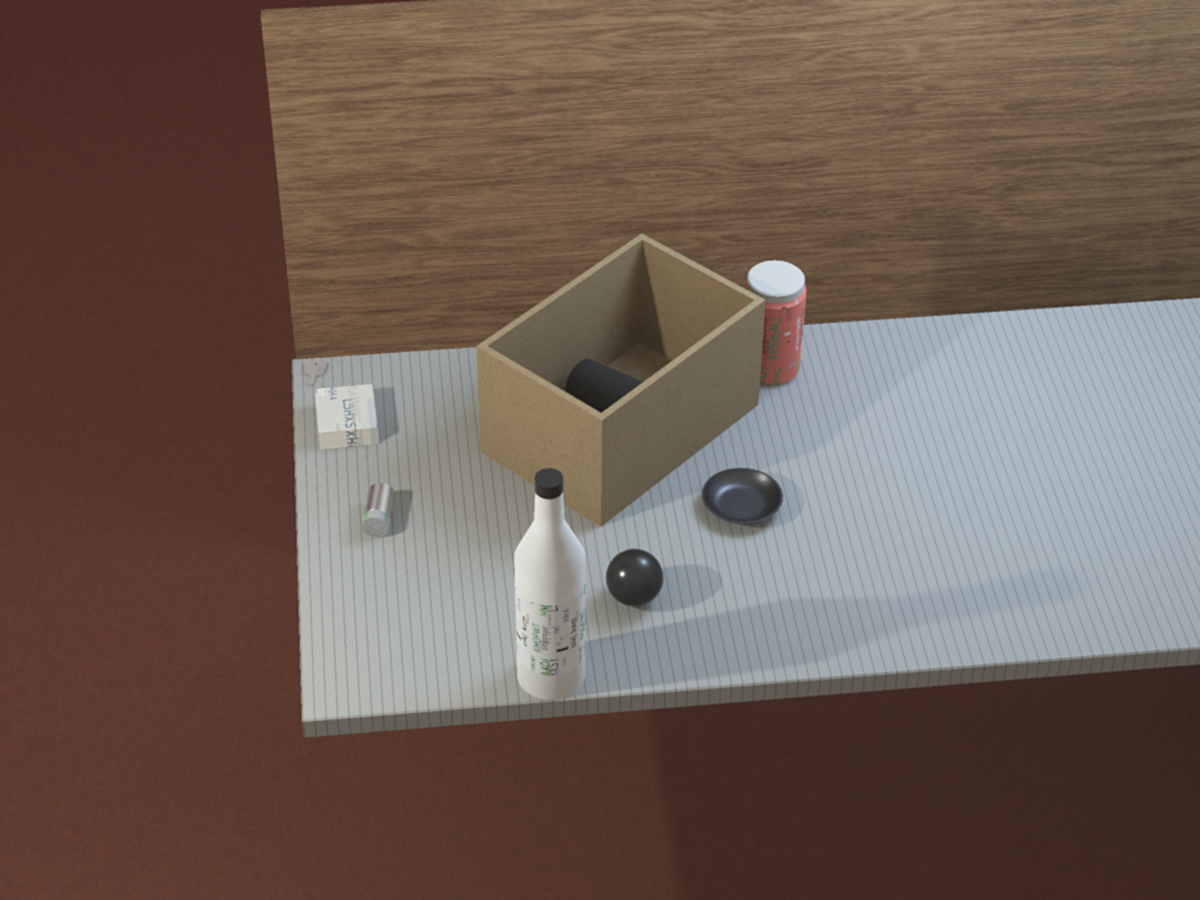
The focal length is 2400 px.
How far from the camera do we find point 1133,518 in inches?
113.88

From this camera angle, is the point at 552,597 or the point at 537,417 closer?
the point at 552,597

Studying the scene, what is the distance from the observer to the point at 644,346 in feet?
10.25

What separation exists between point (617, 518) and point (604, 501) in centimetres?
4.2

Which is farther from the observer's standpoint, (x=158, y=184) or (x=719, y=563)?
(x=158, y=184)

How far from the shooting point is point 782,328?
3004 mm

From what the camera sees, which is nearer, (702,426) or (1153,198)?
(702,426)

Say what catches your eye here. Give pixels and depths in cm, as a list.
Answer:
- bottle (550, 597): 256.2 cm
- bowl (742, 495): 291.3 cm

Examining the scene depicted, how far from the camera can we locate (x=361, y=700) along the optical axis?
2668mm

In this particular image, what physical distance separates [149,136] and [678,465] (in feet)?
6.88

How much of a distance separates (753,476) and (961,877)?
0.79 metres

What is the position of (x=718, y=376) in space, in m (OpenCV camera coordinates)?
(0.144, -0.090, 2.928)

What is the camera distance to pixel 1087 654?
2.73 m

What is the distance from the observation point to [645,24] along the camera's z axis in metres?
3.23

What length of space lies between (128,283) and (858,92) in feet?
5.22

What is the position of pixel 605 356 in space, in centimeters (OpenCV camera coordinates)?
(0.7, -12.0, 308.0)

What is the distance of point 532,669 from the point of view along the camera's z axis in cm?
264.6

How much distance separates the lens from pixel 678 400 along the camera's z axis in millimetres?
2879
